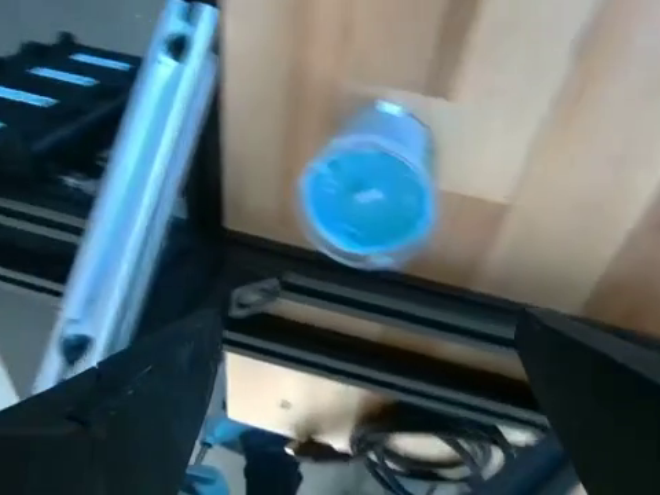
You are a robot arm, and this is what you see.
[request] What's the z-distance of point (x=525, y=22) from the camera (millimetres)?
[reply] 150 mm.
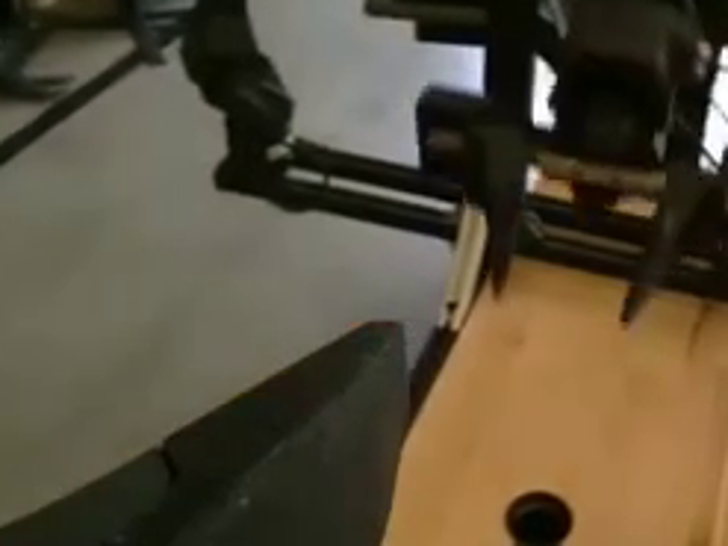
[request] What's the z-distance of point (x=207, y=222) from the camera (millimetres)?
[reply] 2314 mm.
